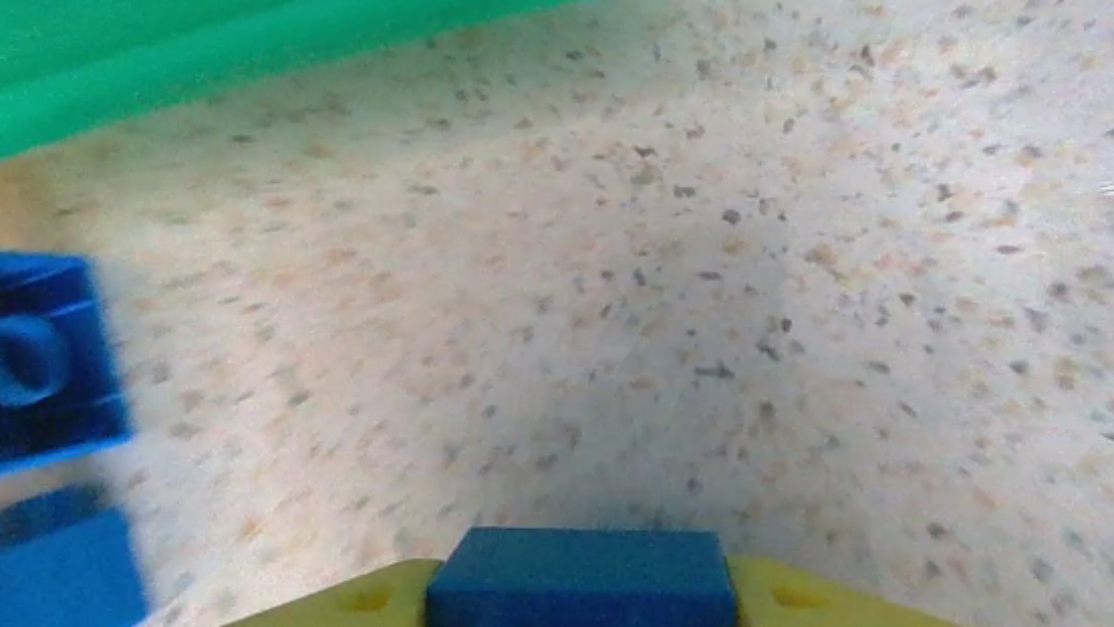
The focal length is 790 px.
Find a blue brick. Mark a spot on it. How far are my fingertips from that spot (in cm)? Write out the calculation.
Where the fingertips would meet: pixel (580, 601), depth ~ 9.3 cm
Blue brick: pixel (23, 392), depth ~ 10.9 cm
Forward = object depth - fingertip depth = 10.9 - 9.3 = 1.6 cm
Right of the fingertips ~ -7.8 cm
Down from the fingertips ~ -2.3 cm
Total distance = sqrt(forward**2 + right**2 + down**2) = sqrt(1.6**2 + (-7.8)**2 + (-2.3)**2) = 8.3 cm
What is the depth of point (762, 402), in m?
0.114
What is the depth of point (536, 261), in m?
0.119
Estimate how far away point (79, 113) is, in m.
0.095
